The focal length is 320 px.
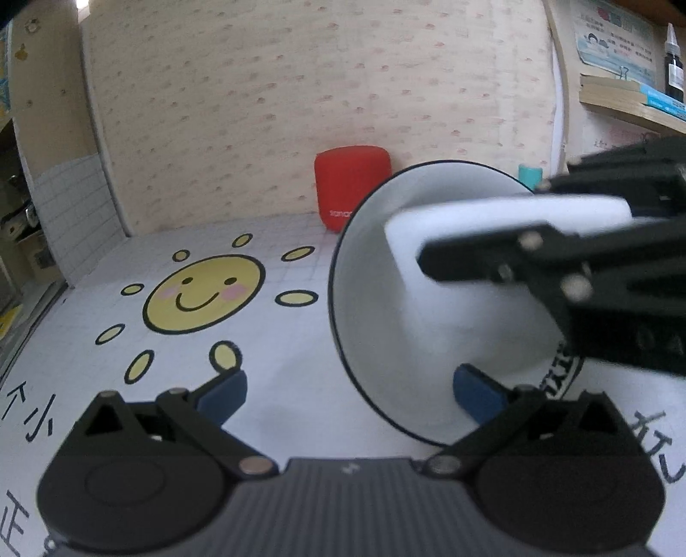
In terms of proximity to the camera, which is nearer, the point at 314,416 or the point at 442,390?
the point at 442,390

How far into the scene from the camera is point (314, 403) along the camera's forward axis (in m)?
0.155

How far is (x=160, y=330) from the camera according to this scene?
0.710 ft

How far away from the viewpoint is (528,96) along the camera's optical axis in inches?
9.93

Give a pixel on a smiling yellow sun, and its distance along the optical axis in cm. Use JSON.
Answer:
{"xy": [203, 294], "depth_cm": 25.1}

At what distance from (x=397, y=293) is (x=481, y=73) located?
11.04 inches

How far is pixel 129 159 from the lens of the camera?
13.43 inches

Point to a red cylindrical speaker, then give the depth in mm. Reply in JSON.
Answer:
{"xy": [350, 180], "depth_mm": 274}

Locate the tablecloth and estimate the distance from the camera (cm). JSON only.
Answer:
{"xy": [300, 351], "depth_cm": 18.7}

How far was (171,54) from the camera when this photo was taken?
0.252 metres

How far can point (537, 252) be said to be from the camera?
0.242 ft

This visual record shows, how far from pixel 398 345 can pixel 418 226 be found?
4.7 centimetres

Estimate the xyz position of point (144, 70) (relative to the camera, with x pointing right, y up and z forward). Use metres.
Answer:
(-0.255, 0.275, 0.263)

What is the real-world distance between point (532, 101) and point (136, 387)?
1.445 feet

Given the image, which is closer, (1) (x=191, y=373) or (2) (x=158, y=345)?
(1) (x=191, y=373)

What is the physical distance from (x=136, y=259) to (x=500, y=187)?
1.293ft

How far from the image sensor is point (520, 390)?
8.2 cm

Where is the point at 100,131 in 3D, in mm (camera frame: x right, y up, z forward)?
(-362, 232, 313)

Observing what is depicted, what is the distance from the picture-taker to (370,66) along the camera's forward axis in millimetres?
263

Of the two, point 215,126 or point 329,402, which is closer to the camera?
point 329,402

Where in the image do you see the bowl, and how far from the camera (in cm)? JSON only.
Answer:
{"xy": [377, 274], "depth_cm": 12.5}
